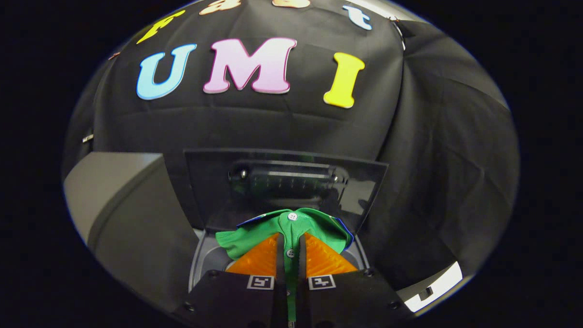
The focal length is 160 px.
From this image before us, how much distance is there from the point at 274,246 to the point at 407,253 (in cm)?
92.5

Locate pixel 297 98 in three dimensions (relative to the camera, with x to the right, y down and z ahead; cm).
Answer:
(2.4, -31.4, 60.1)

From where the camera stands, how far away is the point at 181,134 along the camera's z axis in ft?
1.879

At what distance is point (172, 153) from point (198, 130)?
21.3cm

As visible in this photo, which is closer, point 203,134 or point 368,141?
point 203,134

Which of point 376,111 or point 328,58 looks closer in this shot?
point 328,58

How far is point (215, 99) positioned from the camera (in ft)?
1.752

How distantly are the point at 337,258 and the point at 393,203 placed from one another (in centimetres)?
82.9

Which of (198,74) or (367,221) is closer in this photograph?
(198,74)

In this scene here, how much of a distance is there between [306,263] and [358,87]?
2.547ft

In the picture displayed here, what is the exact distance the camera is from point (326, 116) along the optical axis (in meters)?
0.662

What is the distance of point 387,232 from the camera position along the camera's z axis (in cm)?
70.9

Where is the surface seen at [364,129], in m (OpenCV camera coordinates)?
(0.375, -0.207, 0.721)

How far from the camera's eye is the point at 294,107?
620 millimetres

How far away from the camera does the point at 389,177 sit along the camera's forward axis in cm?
74.4

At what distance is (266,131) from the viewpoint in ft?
2.156

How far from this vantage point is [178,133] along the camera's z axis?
0.567 m
